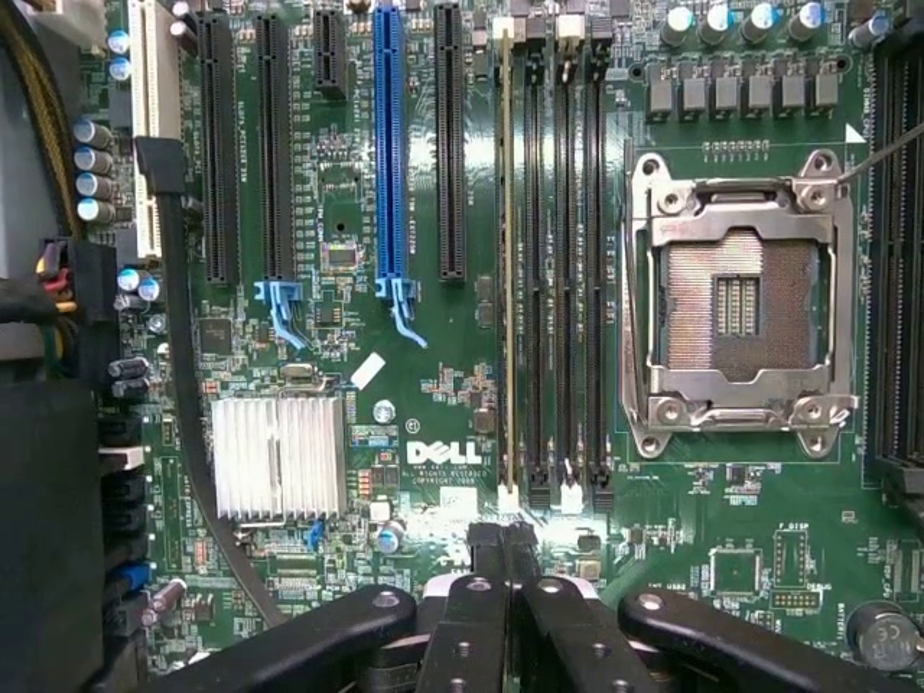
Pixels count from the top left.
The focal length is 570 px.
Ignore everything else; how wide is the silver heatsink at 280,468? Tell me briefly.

About 4 centimetres across.

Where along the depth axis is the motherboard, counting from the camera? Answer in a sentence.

It's 19 centimetres away.

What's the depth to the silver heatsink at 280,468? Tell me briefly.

Estimated at 20 centimetres.

